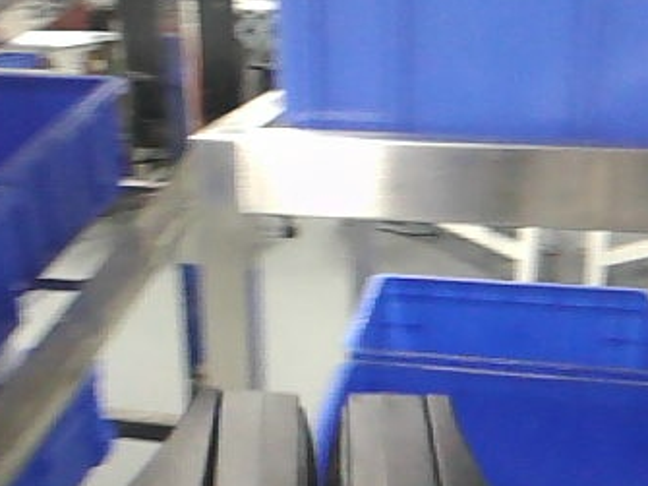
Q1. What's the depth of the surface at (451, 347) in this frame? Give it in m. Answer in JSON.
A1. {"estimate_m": 1.464}

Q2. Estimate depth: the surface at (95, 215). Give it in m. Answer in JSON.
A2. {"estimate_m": 1.228}

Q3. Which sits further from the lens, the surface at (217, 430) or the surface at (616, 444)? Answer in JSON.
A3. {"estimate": "surface at (616, 444)"}

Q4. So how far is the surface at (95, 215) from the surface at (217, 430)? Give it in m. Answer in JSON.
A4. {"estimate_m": 1.158}

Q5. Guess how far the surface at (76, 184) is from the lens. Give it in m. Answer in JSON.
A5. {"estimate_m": 1.184}

